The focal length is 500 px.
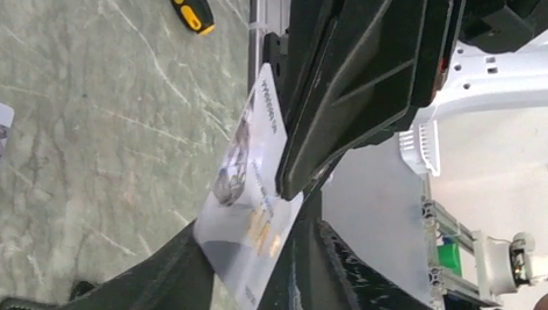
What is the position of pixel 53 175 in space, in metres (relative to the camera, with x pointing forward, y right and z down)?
(0.302, -0.132, 0.013)

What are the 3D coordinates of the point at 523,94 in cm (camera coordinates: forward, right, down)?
(41.6, 20.9, -5.0)

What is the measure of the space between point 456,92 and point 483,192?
86.87 inches

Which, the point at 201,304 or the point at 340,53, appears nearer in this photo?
the point at 201,304

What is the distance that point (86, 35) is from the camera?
1.139 ft

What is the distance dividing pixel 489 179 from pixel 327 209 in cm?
208.4

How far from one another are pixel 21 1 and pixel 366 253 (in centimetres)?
49.8

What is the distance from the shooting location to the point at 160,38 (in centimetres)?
41.0

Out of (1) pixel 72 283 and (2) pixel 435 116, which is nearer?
(1) pixel 72 283

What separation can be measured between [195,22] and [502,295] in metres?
0.981

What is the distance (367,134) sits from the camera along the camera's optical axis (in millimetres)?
203

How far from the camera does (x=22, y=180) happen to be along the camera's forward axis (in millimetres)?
285

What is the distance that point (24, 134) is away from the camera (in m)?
0.292

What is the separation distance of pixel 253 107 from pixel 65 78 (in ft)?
0.749

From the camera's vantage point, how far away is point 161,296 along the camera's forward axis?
0.087m

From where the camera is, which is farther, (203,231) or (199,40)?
(199,40)

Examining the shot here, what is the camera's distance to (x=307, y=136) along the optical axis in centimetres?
17.1

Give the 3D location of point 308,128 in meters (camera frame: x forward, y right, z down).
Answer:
(0.171, 0.012, -0.009)

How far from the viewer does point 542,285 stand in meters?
1.071

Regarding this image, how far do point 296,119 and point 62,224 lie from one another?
192 mm

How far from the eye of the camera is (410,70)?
208 mm

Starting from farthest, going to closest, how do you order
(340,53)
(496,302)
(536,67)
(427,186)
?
(496,302), (427,186), (536,67), (340,53)

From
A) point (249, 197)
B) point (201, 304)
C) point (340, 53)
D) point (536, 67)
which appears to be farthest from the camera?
point (536, 67)
